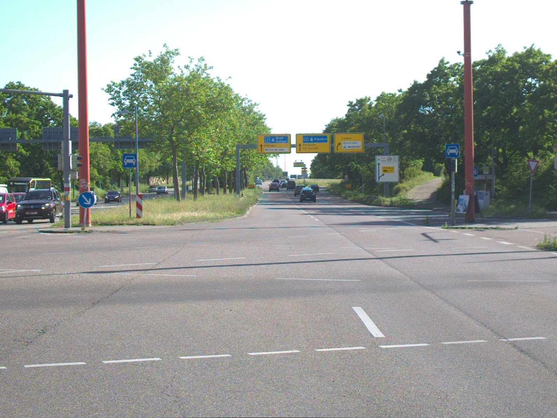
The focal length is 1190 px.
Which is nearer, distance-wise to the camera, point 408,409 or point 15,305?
point 408,409

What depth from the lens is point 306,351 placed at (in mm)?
11614

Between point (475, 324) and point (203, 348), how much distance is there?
3.70 meters

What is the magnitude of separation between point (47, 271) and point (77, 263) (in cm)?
247

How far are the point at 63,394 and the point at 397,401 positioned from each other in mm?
2554

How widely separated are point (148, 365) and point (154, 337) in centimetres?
190

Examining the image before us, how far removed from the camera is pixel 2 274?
835 inches

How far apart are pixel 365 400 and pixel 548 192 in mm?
70318

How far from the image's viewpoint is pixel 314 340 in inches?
483

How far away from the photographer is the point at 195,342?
478 inches

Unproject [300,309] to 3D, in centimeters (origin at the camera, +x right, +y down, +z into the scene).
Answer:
(29, 129, 1543)

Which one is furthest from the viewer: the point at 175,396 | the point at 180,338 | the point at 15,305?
the point at 15,305

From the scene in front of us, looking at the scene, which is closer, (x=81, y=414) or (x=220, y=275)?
(x=81, y=414)

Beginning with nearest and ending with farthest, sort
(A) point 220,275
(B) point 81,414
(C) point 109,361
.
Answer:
(B) point 81,414, (C) point 109,361, (A) point 220,275

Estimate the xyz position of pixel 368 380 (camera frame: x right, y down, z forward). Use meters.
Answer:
(0.75, 1.41, 9.89)

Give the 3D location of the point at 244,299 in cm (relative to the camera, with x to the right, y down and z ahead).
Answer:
(-47, 125, 1665)

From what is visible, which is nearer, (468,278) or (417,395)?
(417,395)

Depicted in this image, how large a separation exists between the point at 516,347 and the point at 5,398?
17.4 feet

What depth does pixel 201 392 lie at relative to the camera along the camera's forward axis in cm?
922

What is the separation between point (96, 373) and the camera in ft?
33.8

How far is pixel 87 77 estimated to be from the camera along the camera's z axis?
47.7 m

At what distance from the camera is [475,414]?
329 inches

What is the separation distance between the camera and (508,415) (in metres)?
8.39
